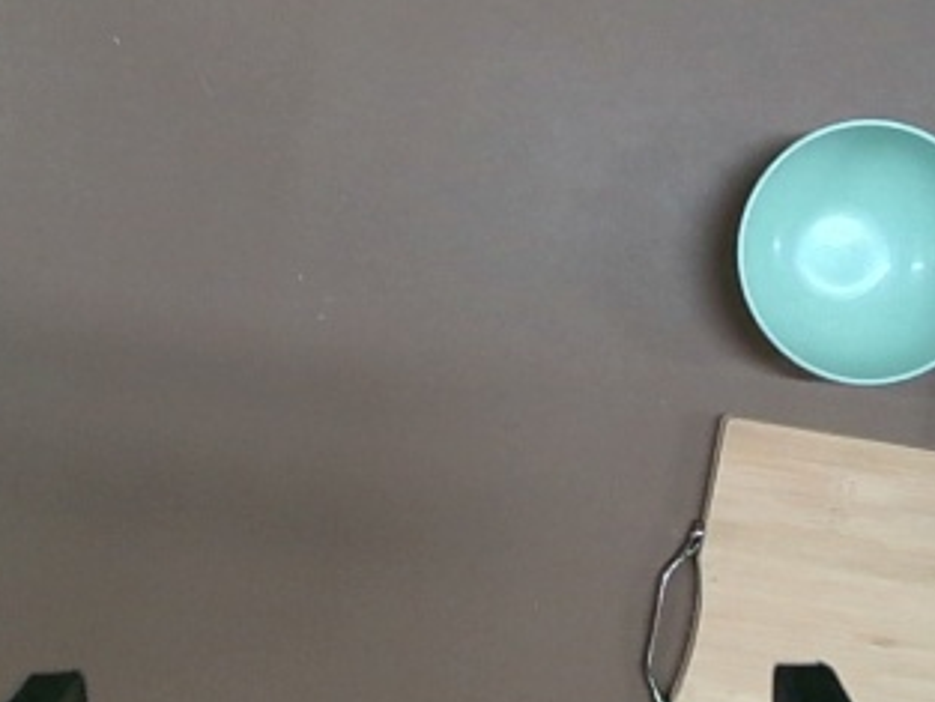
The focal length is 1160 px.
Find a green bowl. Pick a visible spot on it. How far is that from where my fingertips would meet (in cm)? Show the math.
Where the fingertips would meet: pixel (435, 685), depth: about 16.4 cm
Green bowl: pixel (867, 237), depth: about 61.9 cm
Forward = object depth - fingertip depth = 61.9 - 16.4 = 45.5 cm
Right of the fingertips: about 20.2 cm
Down from the fingertips: about -7.4 cm
Straight-line distance = sqrt(forward^2 + right^2 + down^2) = sqrt(45.5^2 + 20.2^2 + (-7.4)^2) = 50.3 cm
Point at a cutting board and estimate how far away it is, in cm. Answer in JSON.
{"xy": [873, 560], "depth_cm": 62.5}
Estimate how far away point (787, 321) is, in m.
0.608
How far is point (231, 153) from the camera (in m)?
0.629
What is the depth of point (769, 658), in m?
0.626
